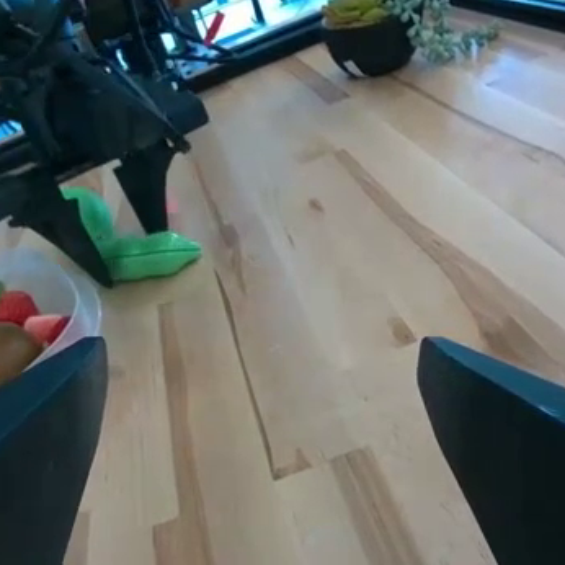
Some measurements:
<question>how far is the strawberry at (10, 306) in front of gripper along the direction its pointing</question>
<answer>Something like 0.231 m.</answer>
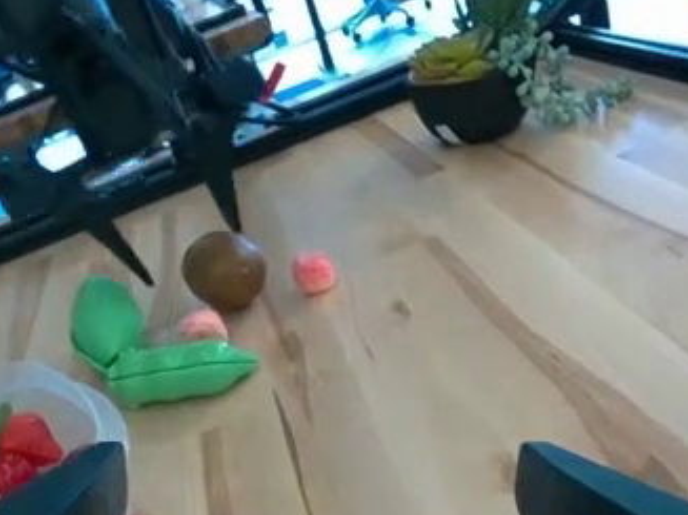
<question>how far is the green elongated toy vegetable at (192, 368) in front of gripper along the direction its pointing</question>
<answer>Something like 0.254 m.</answer>
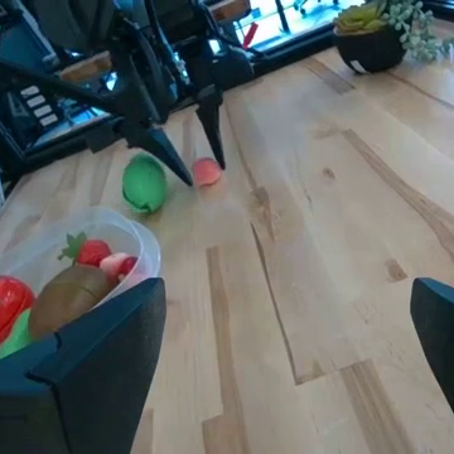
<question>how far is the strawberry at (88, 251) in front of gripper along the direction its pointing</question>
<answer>Something like 0.230 m.</answer>
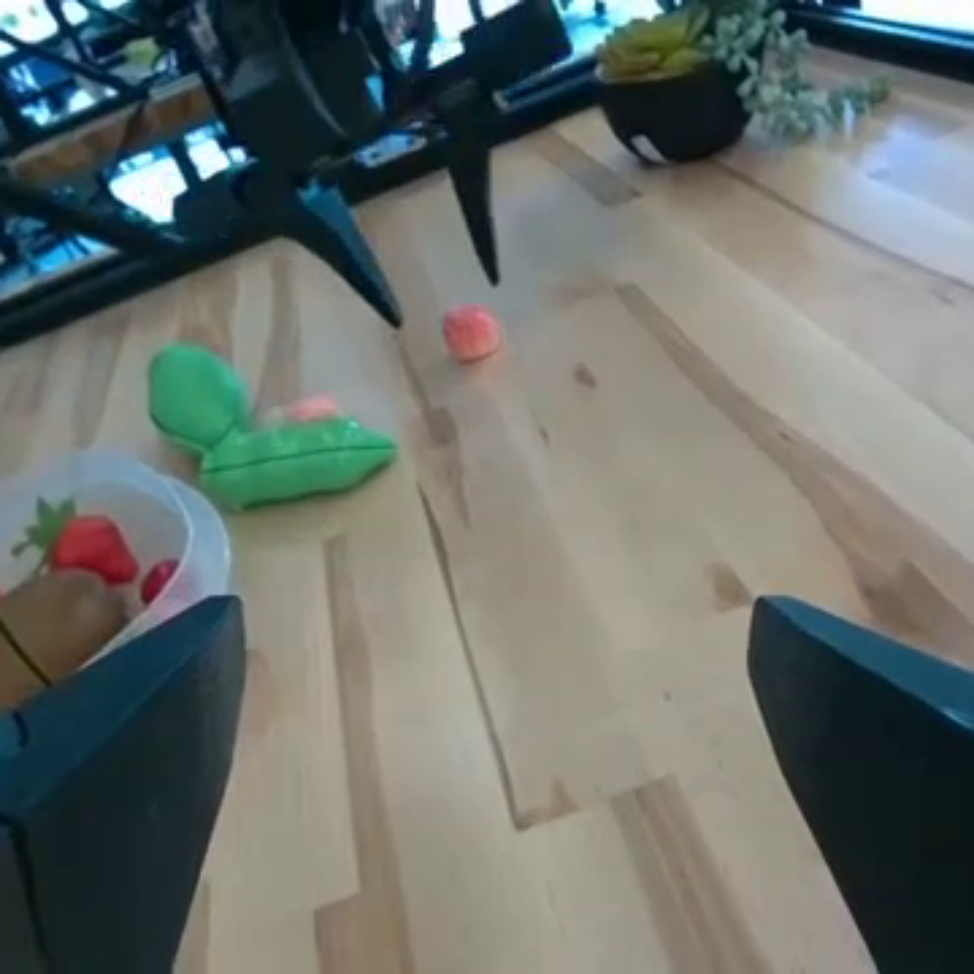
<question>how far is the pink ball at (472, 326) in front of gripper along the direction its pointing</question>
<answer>Something like 0.321 m.</answer>
